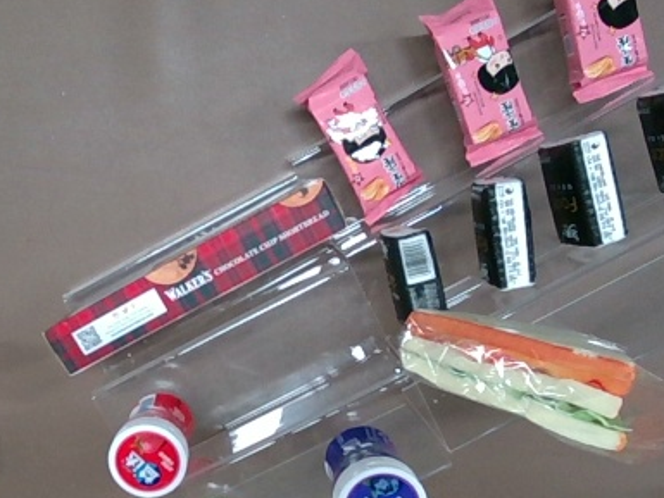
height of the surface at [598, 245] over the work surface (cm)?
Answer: Its height is 14.5cm.
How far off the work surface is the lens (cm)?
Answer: It's 60.2cm up.
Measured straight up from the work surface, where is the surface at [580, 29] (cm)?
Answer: It's 6.9cm up.
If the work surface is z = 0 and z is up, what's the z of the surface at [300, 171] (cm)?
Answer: It's 0.0cm up.
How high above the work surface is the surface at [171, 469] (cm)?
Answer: Its height is 17.1cm.
